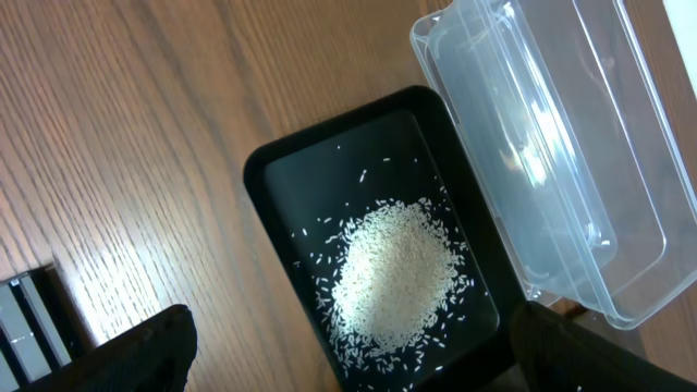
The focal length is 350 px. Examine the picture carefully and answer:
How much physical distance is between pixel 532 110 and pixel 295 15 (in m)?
0.216

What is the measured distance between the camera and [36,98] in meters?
0.262

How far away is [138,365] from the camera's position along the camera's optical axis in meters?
0.071

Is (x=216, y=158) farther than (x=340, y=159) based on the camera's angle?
No

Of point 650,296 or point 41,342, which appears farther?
point 650,296

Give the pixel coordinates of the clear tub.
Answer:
(545, 152)

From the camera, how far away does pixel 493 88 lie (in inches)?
11.41

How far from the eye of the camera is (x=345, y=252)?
0.320 m

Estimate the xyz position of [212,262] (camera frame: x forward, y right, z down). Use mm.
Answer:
(291, -114, 54)

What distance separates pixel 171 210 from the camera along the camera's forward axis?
0.284 m

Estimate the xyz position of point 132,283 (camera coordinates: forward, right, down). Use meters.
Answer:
(0.275, -0.172, 0.068)

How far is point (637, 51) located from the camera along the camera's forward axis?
29.2 centimetres

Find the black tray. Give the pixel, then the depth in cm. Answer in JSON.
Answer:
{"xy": [272, 173], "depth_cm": 30.5}

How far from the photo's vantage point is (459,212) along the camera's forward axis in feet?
1.146

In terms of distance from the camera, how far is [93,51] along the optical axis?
272 mm

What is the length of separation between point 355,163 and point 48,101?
24.4cm

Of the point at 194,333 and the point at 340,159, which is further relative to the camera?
the point at 340,159

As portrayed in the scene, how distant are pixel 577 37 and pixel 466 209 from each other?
18.9 cm

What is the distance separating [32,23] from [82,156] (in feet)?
0.341
